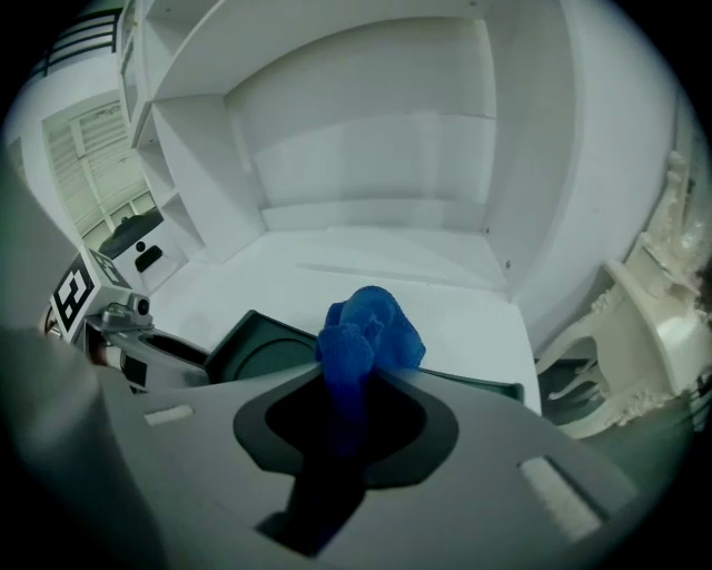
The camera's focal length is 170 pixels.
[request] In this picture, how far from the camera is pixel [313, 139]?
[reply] 365 mm
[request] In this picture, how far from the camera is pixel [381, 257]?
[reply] 321 mm
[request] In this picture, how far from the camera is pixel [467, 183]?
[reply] 315 mm
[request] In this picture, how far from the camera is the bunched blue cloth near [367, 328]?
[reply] 106 mm
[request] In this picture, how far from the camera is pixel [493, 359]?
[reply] 158 mm
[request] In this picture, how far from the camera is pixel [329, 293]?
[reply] 284 mm
